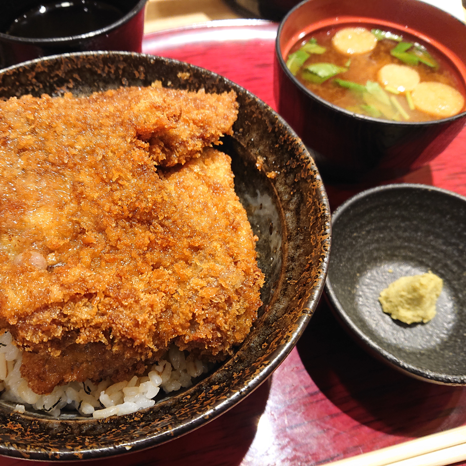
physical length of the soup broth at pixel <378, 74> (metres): 0.090
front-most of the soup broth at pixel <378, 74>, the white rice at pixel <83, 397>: white rice
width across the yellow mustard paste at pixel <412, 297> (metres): 0.027
